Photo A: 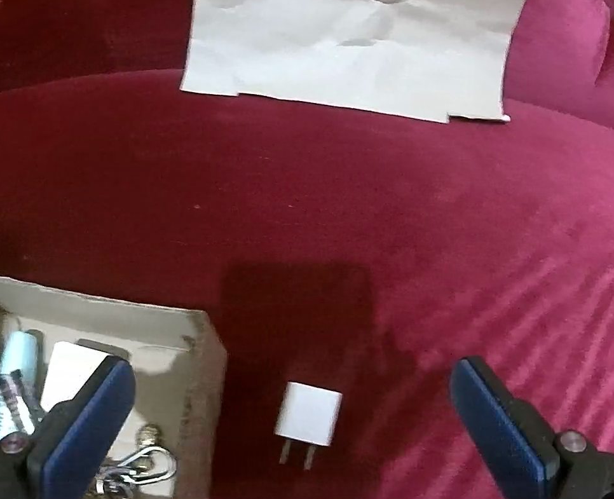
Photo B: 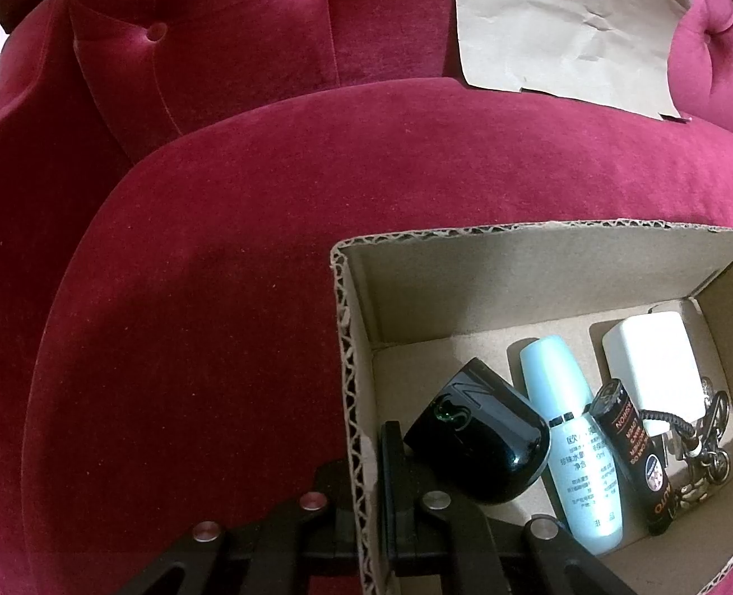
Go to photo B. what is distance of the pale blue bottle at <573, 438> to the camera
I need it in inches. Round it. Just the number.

4

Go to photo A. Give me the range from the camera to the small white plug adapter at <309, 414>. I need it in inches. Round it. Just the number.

7

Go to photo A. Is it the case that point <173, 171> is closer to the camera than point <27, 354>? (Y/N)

N

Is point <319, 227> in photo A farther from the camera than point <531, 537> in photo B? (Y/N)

Y

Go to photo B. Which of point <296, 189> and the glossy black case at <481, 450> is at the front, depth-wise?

glossy black case at <481, 450>

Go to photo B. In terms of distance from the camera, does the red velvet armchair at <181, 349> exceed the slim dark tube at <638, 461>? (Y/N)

Y

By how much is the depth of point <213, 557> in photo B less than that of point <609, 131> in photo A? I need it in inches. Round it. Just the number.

11

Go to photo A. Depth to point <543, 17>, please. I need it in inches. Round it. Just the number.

11

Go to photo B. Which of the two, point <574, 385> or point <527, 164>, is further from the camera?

point <527, 164>

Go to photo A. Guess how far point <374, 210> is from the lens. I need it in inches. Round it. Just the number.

11

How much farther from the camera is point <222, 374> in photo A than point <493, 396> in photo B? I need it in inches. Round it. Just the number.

4

